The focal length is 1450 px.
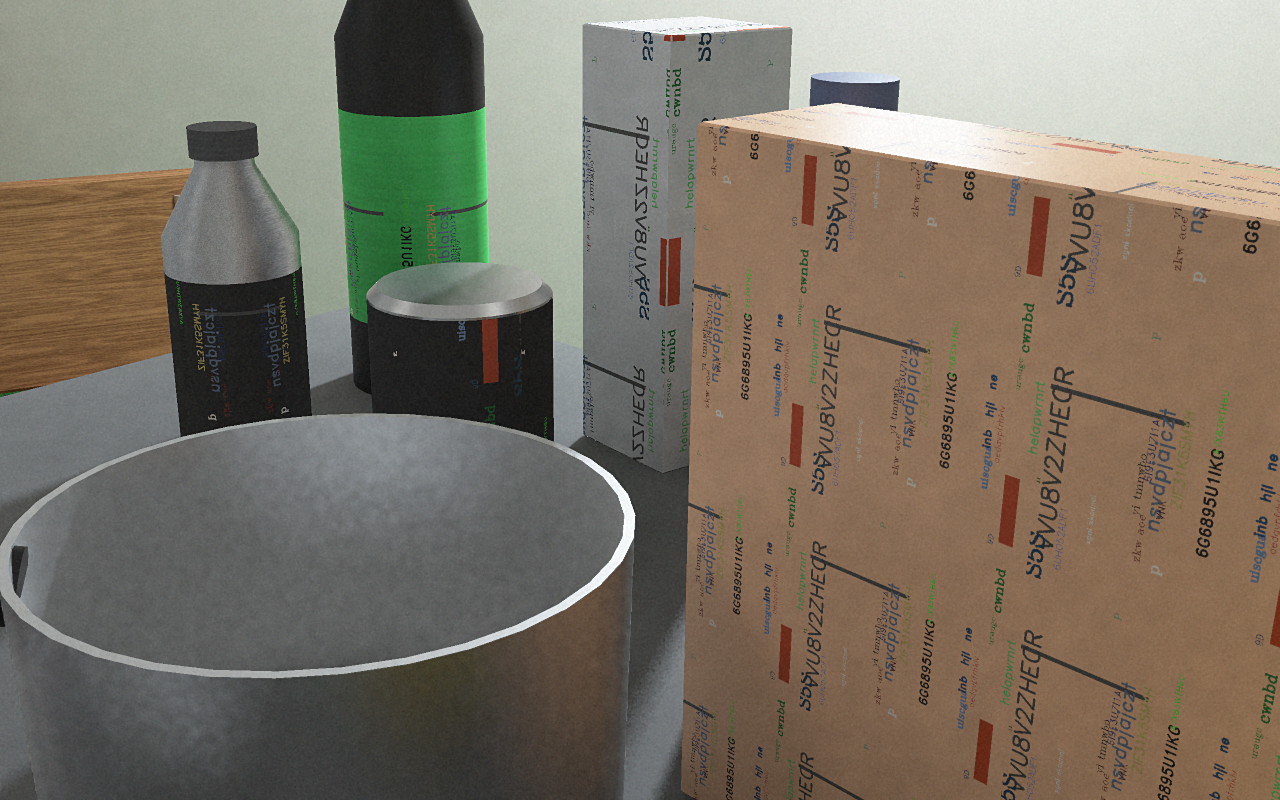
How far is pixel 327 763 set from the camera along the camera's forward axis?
13.08 inches

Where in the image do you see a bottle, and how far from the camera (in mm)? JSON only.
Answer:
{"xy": [234, 289], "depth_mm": 635}

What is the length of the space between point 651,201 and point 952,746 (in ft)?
1.128

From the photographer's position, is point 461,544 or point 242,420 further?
point 242,420

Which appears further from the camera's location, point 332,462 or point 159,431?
point 159,431

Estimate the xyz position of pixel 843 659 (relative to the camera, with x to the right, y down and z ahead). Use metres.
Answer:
(0.053, 0.068, 0.381)

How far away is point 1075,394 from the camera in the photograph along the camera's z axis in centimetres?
31.2

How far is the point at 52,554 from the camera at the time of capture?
0.414 meters

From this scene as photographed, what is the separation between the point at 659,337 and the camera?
66.3 cm

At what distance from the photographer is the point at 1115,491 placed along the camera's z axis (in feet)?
1.018

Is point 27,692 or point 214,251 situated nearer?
point 27,692

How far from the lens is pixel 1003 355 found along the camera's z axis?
323 millimetres

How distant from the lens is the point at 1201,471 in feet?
0.967

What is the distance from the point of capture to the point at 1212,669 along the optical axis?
30.3 centimetres

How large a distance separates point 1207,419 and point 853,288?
9.1cm

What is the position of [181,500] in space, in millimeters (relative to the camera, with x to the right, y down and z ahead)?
(-145, 32, 461)

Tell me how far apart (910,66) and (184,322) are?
2.295 meters

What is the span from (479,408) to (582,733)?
0.686ft
